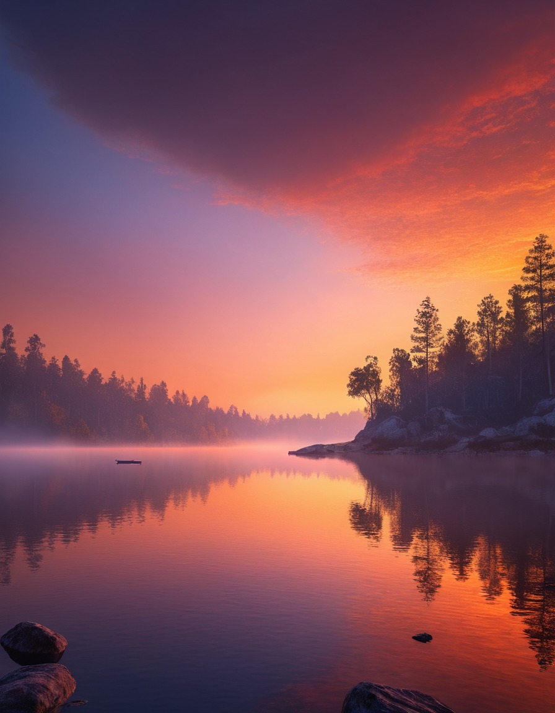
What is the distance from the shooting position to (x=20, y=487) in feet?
199

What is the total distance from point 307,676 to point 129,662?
5264 millimetres

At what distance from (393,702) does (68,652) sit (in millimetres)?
10380

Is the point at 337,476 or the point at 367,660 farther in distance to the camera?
the point at 337,476

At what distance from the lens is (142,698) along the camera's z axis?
41.9 ft

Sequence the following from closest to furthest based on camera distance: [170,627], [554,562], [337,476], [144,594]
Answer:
[170,627] < [144,594] < [554,562] < [337,476]

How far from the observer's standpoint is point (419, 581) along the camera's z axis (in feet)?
74.9

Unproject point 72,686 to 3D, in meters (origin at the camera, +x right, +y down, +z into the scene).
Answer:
(-5.35, 8.60, 13.02)

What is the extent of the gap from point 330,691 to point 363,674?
4.57 ft

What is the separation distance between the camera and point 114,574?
24.5 metres

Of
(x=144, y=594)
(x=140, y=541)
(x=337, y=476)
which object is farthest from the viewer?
(x=337, y=476)

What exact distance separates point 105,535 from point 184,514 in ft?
34.0

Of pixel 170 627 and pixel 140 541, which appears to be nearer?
pixel 170 627

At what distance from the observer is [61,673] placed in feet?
42.7

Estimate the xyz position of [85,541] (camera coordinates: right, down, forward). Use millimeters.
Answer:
(-12066, 11638, 31484)

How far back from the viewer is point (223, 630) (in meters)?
17.2

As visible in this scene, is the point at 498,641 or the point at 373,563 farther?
the point at 373,563

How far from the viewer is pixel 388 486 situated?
59.6m

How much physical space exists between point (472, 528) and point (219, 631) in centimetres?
2318

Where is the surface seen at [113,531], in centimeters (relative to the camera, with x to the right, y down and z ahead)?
(-1148, 1227, 3506)

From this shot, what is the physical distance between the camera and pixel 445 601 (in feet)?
66.0

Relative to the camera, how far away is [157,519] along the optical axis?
40.0m

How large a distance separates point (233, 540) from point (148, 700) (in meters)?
20.3
